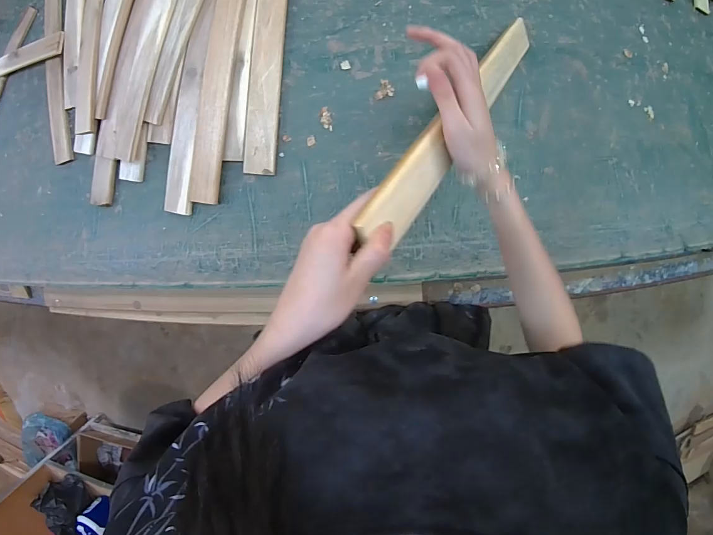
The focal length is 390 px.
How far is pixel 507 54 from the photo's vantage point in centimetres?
39.1

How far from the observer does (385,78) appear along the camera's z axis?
1.567 feet

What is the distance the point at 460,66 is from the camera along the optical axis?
0.275 meters

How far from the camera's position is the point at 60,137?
20.17 inches

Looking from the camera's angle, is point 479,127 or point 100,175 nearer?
point 479,127

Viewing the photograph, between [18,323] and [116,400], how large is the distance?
0.707m

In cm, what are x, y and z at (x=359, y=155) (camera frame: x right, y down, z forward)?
(0.6, -15.1, 51.0)

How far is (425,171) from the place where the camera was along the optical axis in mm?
308

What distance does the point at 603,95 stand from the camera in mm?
456

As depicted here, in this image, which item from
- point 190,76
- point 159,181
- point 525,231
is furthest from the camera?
point 159,181

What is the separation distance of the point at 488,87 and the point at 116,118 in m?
0.536

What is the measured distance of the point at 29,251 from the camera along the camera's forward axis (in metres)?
0.569

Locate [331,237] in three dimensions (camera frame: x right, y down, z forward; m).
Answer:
(-0.017, -0.021, 0.268)

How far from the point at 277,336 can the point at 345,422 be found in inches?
3.65

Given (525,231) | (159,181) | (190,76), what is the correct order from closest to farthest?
(525,231), (190,76), (159,181)

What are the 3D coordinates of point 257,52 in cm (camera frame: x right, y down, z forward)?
(-13.2, -29.9, 46.6)

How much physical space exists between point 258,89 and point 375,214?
0.324 m

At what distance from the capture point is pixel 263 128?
49.3 centimetres

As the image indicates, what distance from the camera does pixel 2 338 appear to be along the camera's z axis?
5.030 ft

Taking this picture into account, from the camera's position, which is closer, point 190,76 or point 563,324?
point 563,324

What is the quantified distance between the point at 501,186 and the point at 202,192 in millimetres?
399

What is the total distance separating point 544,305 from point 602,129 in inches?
13.14
